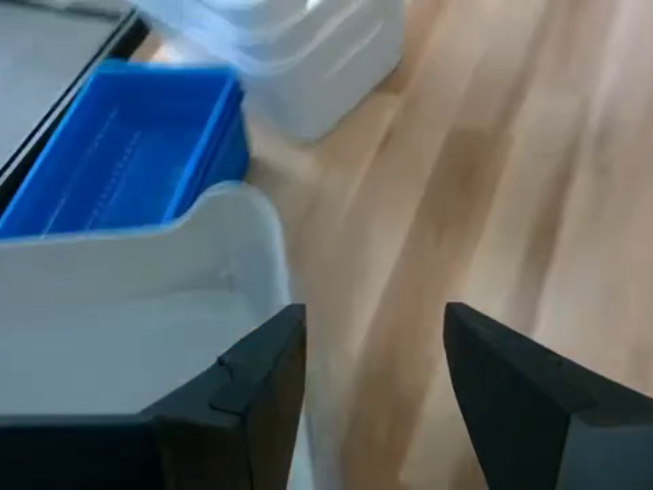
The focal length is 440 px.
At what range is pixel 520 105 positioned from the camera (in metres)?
0.32

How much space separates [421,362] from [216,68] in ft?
0.75

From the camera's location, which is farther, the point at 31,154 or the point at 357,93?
the point at 31,154

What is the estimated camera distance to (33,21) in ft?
1.75

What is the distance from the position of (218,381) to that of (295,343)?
22 millimetres

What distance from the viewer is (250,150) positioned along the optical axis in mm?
350

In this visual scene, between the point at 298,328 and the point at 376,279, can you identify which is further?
the point at 376,279

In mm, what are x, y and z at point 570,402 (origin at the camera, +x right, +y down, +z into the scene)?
(34, 22, 59)

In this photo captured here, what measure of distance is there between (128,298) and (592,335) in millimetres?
257

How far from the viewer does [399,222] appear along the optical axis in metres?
0.30

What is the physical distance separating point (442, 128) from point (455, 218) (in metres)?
0.08

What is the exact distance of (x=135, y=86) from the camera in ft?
1.07

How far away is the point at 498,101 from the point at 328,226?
0.16 m

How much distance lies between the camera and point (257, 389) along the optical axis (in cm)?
6.3

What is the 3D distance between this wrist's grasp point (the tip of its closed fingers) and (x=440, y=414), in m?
0.16

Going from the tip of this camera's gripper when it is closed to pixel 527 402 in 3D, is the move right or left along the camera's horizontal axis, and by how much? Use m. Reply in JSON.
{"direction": "right", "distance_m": 0.018}

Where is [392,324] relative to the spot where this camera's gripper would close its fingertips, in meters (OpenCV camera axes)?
(0.027, 0.029, 0.159)

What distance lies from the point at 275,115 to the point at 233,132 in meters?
0.04

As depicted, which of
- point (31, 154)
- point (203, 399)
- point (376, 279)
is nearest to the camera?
point (203, 399)

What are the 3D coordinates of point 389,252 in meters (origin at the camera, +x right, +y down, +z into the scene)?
(0.042, 0.005, 0.291)

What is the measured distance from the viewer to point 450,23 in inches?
14.86

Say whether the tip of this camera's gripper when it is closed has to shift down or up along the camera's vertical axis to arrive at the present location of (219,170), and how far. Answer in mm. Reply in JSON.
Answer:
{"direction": "up", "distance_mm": 69}

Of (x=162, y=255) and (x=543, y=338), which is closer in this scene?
(x=162, y=255)

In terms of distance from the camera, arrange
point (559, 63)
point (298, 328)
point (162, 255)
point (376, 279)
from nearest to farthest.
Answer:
1. point (298, 328)
2. point (162, 255)
3. point (376, 279)
4. point (559, 63)

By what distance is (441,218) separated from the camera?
0.29 meters

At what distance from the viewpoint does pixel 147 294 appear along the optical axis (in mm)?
237

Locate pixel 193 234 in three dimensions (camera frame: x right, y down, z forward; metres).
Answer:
(-0.062, -0.005, 0.210)
